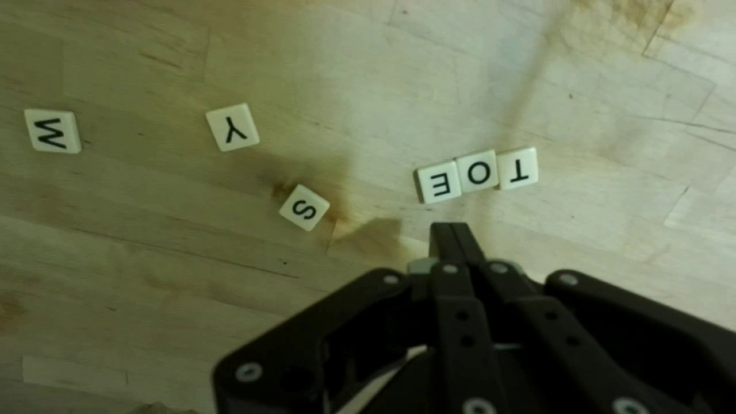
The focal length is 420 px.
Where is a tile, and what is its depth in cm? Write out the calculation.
Pixel: (305, 207)
Opposite edges: (288, 197), (320, 218)
Span in pixels = √((320 - 288)² + (218 - 197)²) = 38 px
Actual span ≈ 1.9 cm
Distance from the camera = focal length · actual span / span in pixels = 420 · 1.9 / 38 = 21.0 cm
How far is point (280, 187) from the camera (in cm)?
20.5
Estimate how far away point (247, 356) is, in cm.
9.0
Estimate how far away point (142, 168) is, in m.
0.198
